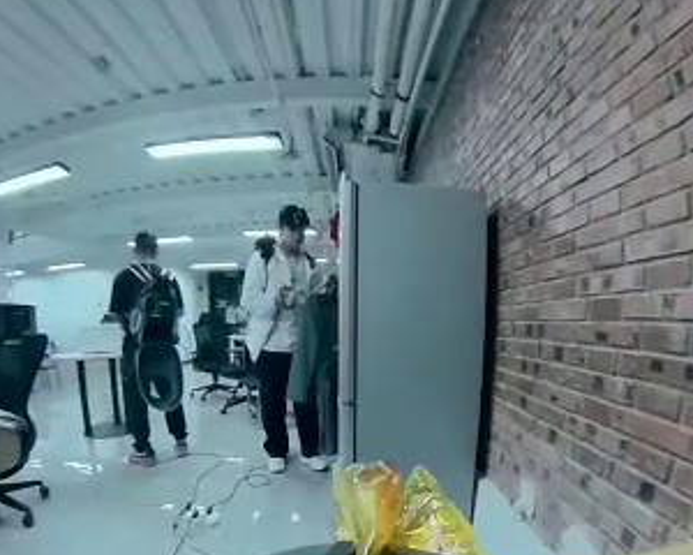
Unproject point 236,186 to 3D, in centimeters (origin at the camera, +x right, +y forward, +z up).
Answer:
(-135.6, 438.2, 116.6)

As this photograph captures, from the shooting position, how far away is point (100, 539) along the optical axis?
3.629 feet

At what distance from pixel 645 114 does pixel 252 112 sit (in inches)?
123.87

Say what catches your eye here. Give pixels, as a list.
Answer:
- wrapper [398, 514]

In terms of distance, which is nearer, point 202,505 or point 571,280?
point 571,280

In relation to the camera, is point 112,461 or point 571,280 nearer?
point 571,280

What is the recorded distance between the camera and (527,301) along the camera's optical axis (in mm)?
1055

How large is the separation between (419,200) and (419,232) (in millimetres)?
123

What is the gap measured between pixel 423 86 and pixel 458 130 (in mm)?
908

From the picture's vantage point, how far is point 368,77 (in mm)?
2700

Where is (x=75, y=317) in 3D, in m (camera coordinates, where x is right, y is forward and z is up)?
(-3.701, 4.141, -0.363)

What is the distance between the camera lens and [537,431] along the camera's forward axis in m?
0.894

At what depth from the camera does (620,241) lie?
650mm

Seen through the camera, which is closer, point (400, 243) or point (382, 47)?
point (400, 243)

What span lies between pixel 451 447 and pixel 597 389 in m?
0.695

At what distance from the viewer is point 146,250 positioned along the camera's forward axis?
7.544 ft

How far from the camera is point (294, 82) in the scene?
2704 mm

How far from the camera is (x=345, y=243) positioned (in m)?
1.289
